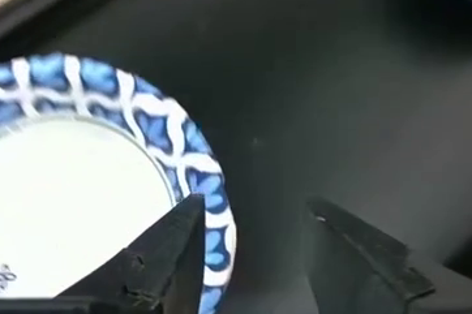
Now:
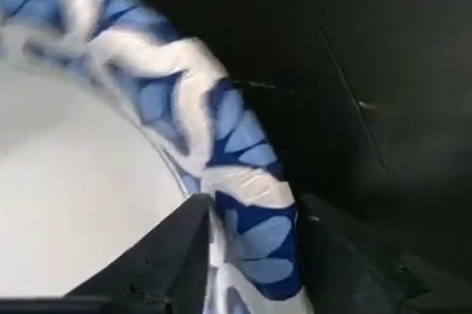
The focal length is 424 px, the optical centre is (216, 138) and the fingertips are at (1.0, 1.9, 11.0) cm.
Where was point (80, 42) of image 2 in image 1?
[125, 97]
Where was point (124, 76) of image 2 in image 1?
[141, 118]
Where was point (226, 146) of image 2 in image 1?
[193, 145]
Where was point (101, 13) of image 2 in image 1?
[137, 85]
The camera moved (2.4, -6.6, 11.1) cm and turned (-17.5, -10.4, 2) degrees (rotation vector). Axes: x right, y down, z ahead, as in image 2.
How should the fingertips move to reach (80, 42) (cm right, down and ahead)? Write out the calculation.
In image 1: (125, 97)
Lens distortion: small
Without the rotation = (125, 97) rotated by (17.5, 10.4, -2) degrees = (196, -38)
Parallax in x = 196 − 80 = 116 px
Pixels from centre = 196 − 216 = -20 px
Depth = (focal length × move right − pixels from centre × move ahead) ÷ parallax = (424 × 2.4 − (-20) × 11.1) ÷ 116 = (1017.6 − (-222)) ÷ 116 = 1239.6 ÷ 116 = 10.7 cm
Right of the camera = (x − centre x) × depth ÷ focal length = (80 − 216) × 10.7 ÷ 424 = -3.4 cm
Down from the camera = (y − centre y) × depth ÷ focal length = (42 − 138) × 10.7 ÷ 424 = -2.4 cm
From the fingertips = (right, down, depth) − fingertips = (-3.4, -2.4, 10.7) − (1.0, 1.9, 11.0) = (-4.4, -4.3, -0.3) cm
If I closed now, would that point be between the fingertips? no
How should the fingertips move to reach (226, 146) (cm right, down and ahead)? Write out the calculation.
In image 1: (193, 145)
Lens distortion: small
Without the rotation = (193, 145) rotated by (17.5, 10.4, -2) degrees = (269, 11)
Parallax in y = 11 − 146 = -135 px
Pixels from centre = 11 − 138 = -127 px
Depth = (focal length × move down − pixels from centre × move ahead) ÷ parallax = (424 × (-6.6) − (-127) × 11.1) ÷ (-135) = (-2798.4 − (-1409.7)) ÷ (-135) = -1388.7 ÷ (-135) = 10.3 cm
Right of the camera = (x − centre x) × depth ÷ focal length = (226 − 216) × 10.3 ÷ 424 = 0.2 cm
Down from the camera = (y − centre y) × depth ÷ focal length = (146 − 138) × 10.3 ÷ 424 = 0.2 cm
From the fingertips = (right, down, depth) − fingertips = (0.2, 0.2, 10.3) − (1.0, 1.9, 11.0) = (-0.8, -1.7, -0.7) cm
If I closed now, would that point be between the fingertips? no
